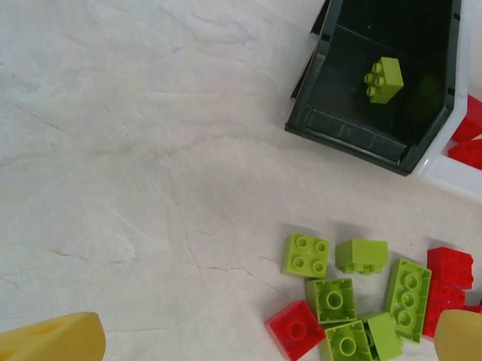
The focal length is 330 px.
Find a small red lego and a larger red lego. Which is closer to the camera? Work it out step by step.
Small red lego: at (475, 123), depth ≈ 32.9 cm
Larger red lego: at (445, 296), depth ≈ 27.8 cm
Depths: 27.8 < 32.9
Answer: larger red lego
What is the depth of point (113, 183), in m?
0.262
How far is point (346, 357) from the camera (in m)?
0.247
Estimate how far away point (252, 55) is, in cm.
33.1
